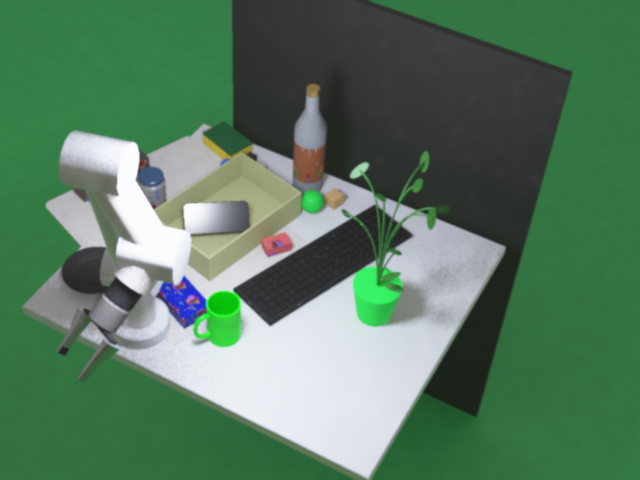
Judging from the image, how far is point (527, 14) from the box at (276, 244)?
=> 2.76 meters
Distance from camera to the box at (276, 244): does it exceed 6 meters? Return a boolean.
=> False
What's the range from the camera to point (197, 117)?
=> 4.19 meters
